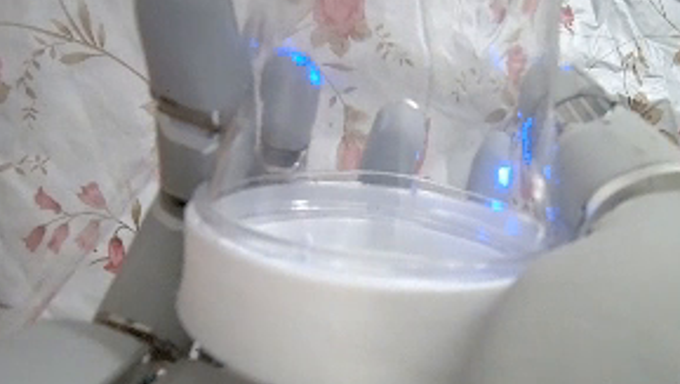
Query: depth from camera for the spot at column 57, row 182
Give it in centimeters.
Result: Looks like 47.9 cm.
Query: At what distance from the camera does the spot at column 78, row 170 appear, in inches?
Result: Somewhere near 18.9 in.
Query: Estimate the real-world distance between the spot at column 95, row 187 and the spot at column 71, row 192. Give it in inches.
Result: I get 0.8 in.
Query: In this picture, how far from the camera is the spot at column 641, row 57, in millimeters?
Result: Roughly 499 mm from the viewpoint.
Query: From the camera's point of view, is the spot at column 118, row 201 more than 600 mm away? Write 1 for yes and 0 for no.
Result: 0
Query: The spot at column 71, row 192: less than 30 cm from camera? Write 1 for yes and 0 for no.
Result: 0
